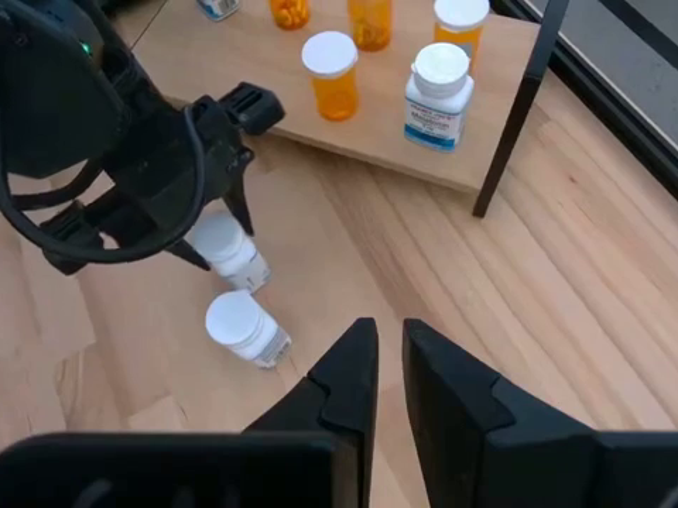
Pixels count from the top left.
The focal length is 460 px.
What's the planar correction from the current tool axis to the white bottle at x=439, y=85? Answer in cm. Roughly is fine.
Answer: right by 6, up by 5
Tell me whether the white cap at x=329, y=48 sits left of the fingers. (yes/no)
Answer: Yes.
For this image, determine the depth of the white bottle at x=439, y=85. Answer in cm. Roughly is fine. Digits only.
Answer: 33
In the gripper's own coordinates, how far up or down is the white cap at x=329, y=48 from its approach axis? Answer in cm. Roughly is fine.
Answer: up by 8
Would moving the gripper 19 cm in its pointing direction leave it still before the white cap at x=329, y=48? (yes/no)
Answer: Yes.
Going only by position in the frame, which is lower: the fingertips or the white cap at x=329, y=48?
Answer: The fingertips.
